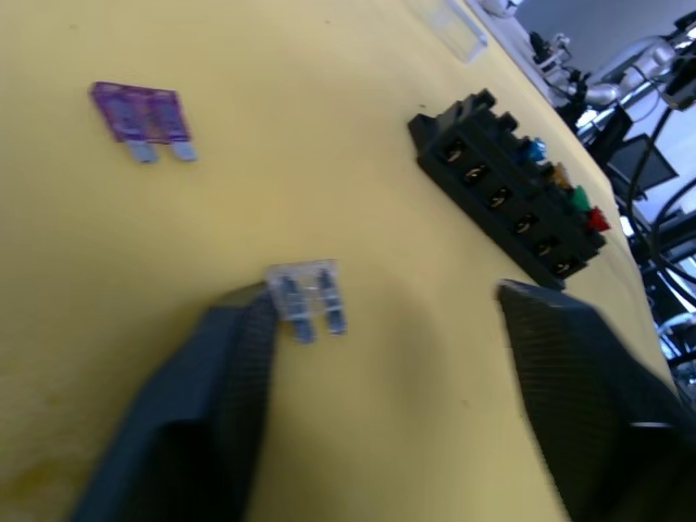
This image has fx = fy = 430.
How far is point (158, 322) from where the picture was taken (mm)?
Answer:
The depth is 80mm.
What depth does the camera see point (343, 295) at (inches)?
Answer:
Close to 4.4in.
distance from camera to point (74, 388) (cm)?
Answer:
6.8cm from the camera.
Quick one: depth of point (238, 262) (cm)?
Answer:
Maybe 9.7cm.
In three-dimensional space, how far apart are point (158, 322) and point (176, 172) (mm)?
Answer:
It's about 38mm.
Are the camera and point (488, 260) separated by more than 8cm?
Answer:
Yes
